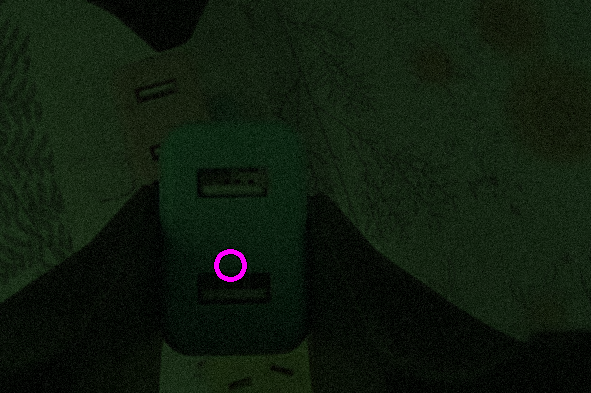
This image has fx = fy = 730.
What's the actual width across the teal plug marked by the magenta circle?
The teal plug marked by the magenta circle: about 2.5 cm.

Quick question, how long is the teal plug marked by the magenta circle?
Approximately 3.9 cm.

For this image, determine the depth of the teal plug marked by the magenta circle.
Looks like 12.3 cm.

